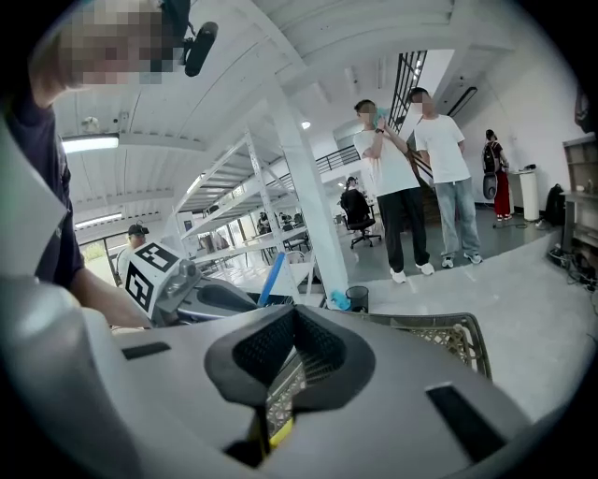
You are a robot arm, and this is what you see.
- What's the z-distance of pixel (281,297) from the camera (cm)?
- 155.2 cm.
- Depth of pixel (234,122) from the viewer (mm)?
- 1534 mm.
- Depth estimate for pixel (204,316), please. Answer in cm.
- 14.5 cm.
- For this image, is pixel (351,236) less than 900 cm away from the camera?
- Yep.
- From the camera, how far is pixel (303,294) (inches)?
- 71.7 in.
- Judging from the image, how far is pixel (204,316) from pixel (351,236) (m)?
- 3.827 m.
